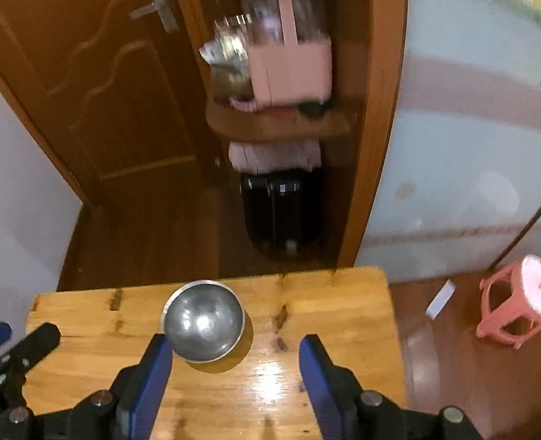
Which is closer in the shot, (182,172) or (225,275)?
(225,275)

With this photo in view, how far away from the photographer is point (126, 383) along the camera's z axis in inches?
2.96

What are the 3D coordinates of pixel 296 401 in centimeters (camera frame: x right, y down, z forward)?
(3.9, 23.1, 33.1)

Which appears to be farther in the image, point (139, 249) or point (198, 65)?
point (139, 249)

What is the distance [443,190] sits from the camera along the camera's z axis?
66.5 cm

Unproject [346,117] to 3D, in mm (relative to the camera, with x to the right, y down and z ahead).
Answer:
(161, -215, 578)

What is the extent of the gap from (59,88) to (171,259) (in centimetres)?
93.1

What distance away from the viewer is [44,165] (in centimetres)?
112.5

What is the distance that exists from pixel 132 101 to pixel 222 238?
0.72m

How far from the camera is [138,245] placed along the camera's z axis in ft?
4.36

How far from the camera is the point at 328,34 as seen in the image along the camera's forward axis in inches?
20.43

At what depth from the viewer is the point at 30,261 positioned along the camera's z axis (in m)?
0.97

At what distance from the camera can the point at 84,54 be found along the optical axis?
83.2 centimetres

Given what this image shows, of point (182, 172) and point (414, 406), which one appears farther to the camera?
point (182, 172)

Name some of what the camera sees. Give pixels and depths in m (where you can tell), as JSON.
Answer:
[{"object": "pink stool", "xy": [521, 308]}, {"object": "brown door", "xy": [79, 76], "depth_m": 0.898}]

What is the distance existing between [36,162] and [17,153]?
139 mm

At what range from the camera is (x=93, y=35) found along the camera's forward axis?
0.78 m

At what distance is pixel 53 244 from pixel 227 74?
3.714 feet
